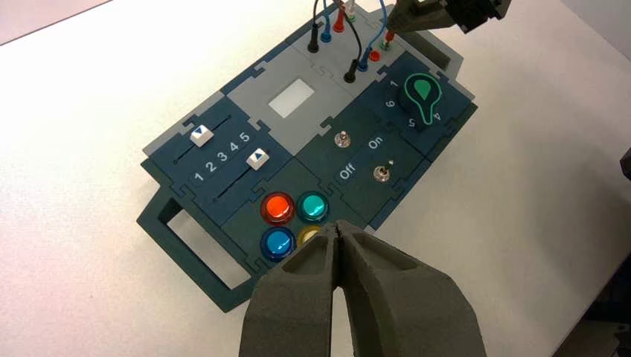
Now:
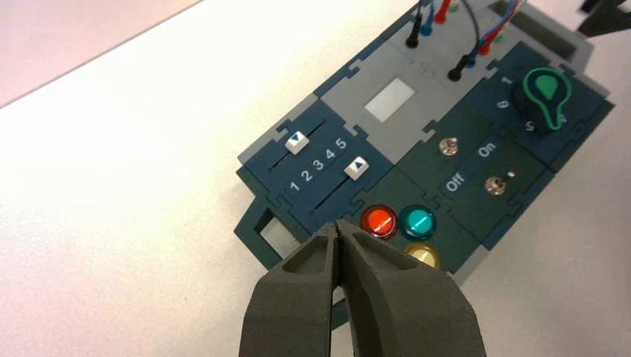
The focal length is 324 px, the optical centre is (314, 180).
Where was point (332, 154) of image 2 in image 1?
[236, 146]
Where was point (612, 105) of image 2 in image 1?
[476, 107]
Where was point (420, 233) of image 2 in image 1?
[314, 216]
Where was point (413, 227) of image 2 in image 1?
[308, 211]
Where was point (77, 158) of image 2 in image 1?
out of view
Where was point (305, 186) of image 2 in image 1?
[209, 176]
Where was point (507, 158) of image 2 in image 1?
[392, 150]
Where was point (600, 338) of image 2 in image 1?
[475, 304]
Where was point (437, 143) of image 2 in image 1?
[333, 137]
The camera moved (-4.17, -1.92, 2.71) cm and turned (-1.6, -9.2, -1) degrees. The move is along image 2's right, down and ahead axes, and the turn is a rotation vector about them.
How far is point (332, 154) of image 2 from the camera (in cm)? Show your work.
Same point in image 1: (236, 146)
Lens distortion: small
With the camera's turn undone = (236, 146) rotated by (1.6, 9.2, 1) degrees = (290, 137)
Shift in x = 290 − 332 = -42 px
Pixels from centre = 290 − 314 = -24 px
Depth = (focal length × move right − pixels from centre × move ahead) ÷ shift = (324 × (-4.17) − (-24) × 2.71) ÷ (-42) = (-1351.08 − (-65.04)) ÷ (-42) = -1286.04 ÷ (-42) = 30.6 cm
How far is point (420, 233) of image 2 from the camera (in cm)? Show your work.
Same point in image 1: (314, 216)
Lens distortion: small
With the camera's turn undone = (314, 216) rotated by (1.6, 9.2, 1) degrees = (366, 208)
Shift in x = 366 − 420 = -54 px
Pixels from centre = 366 − 314 = 52 px
Depth = (focal length × move right − pixels from centre × move ahead) ÷ shift = (324 × (-4.17) − 52 × 2.71) ÷ (-54) = (-1351.08 − 140.92) ÷ (-54) = -1492 ÷ (-54) = 27.6 cm
